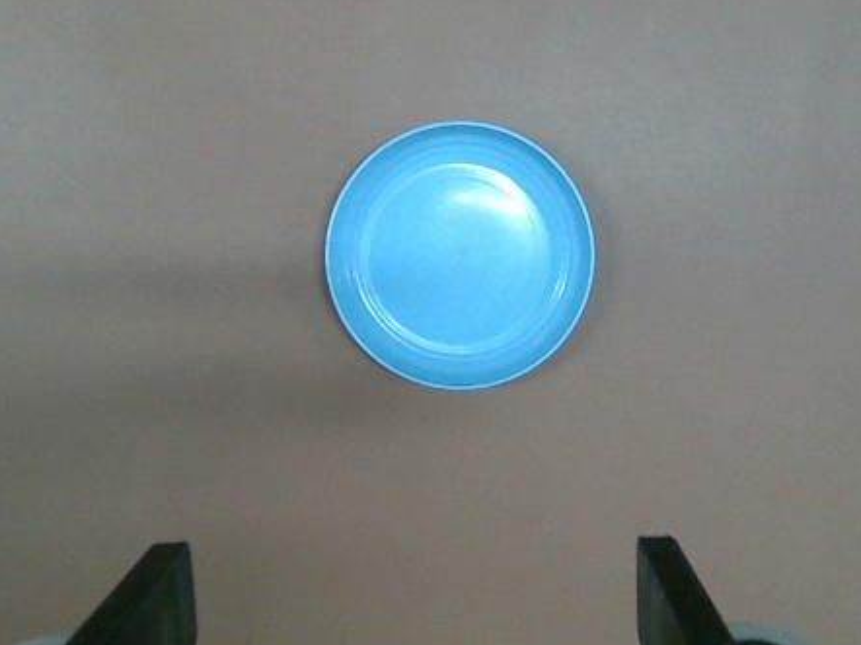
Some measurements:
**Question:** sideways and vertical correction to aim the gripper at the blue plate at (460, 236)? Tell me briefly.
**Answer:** Just 0.9 cm to the right and 4.0 cm up.

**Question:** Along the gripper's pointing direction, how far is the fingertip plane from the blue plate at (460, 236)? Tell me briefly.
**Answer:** 41.5 cm along the approach axis.

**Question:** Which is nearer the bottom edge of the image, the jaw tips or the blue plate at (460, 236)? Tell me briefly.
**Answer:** The jaw tips are nearer the bottom of the image than the blue plate at (460, 236).

